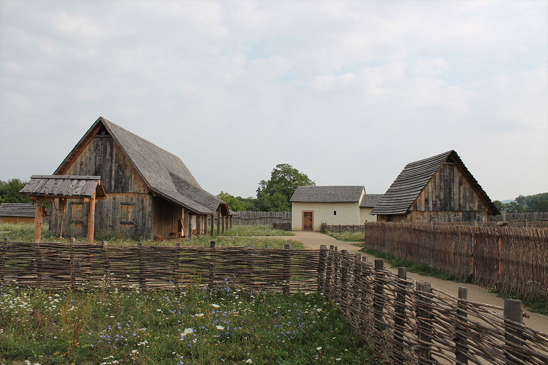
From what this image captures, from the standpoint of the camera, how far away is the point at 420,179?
20.3 m

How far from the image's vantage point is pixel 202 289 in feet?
26.0

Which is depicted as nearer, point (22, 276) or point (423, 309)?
point (423, 309)

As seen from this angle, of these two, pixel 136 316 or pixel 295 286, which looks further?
pixel 295 286

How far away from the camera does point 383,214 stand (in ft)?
69.4

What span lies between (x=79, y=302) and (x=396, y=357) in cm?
526

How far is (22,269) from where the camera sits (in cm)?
841

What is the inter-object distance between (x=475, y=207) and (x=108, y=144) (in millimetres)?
18971

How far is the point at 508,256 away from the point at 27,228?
1232 inches

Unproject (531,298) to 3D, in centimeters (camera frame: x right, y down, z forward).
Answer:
(504, 227, 796)

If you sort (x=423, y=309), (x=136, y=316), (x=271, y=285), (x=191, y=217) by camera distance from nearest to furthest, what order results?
(x=423, y=309) < (x=136, y=316) < (x=271, y=285) < (x=191, y=217)

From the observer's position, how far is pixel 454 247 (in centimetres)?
1112

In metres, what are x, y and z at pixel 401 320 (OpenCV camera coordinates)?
(1.45, 1.56, 4.61)

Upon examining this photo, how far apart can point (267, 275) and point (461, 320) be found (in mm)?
5125

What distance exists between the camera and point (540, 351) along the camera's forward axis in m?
2.77

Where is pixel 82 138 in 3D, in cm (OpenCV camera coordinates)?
(-1014, -231, 2152)

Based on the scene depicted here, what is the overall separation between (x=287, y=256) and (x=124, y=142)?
1670cm

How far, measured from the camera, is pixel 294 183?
73.1 meters

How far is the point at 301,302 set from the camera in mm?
7609

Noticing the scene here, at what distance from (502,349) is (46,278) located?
8364 millimetres

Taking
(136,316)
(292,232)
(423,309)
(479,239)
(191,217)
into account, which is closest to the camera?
(423,309)

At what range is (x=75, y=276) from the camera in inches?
324
